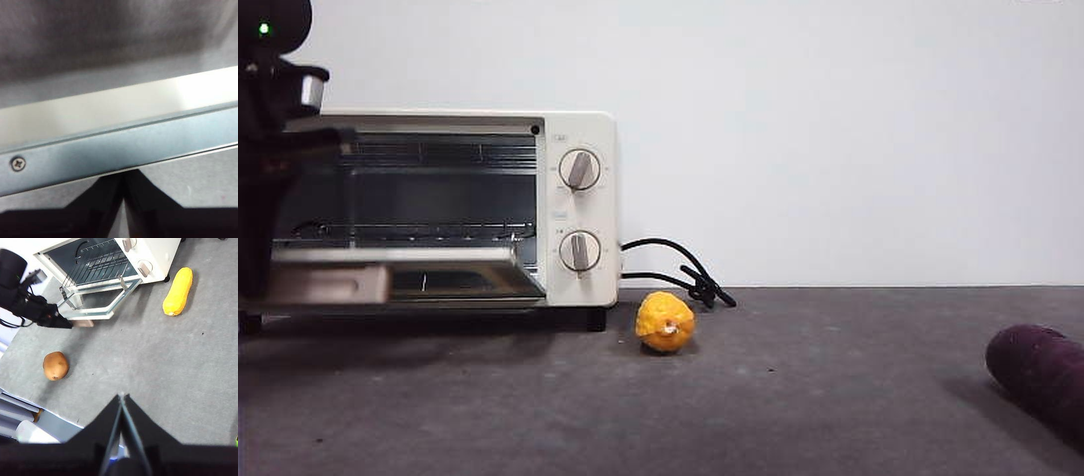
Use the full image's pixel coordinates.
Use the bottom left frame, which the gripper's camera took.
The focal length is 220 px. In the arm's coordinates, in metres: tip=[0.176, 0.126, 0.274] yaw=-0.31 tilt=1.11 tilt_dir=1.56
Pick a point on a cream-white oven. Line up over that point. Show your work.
Cream-white oven: pixel (155, 253)
Spot straight below the gripper: (217, 475)
Gap right in the picture: about -0.005 m
Gap up in the picture: about 0.415 m
Picture right, in the arm's axes = (cos(yaw), sin(yaw)) = (cos(-0.31), sin(-0.31)) = (0.952, -0.305)
Picture up, in the arm's axes = (-sin(yaw), cos(yaw)) = (0.305, 0.952)
Move = gap right * picture right + gap up * picture up = -0.005 * (0.952, -0.305) + 0.415 * (0.305, 0.952) = (0.122, 0.397) m
New position = tip + move = (0.176, 0.126) + (0.122, 0.397) = (0.298, 0.523) m
Length of the move = sqrt(0.122^2 + 0.397^2) = 0.415 m
Already lined up (within 0.02 m)? 0.415 >= 0.02, so no
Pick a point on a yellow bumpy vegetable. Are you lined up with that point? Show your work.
Yellow bumpy vegetable: pixel (178, 291)
Spot straight below the gripper: (217, 475)
Gap right in the picture: about 0.015 m, ignoring height (the point only appears left of the landing spot because of the viewpoint)
Gap up in the picture: about 0.343 m
Picture right, in the arm's axes = (cos(yaw), sin(yaw)) = (cos(-0.31), sin(-0.31)) = (0.952, -0.305)
Picture up, in the arm's axes = (-sin(yaw), cos(yaw)) = (0.305, 0.952)
Move = gap right * picture right + gap up * picture up = 0.015 * (0.952, -0.305) + 0.343 * (0.305, 0.952) = (0.119, 0.322) m
New position = tip + move = (0.176, 0.126) + (0.119, 0.322) = (0.295, 0.448) m
Length of the move = sqrt(0.119^2 + 0.322^2) = 0.343 m
Lined up (within 0.02 m)? 0.343 >= 0.02, so no
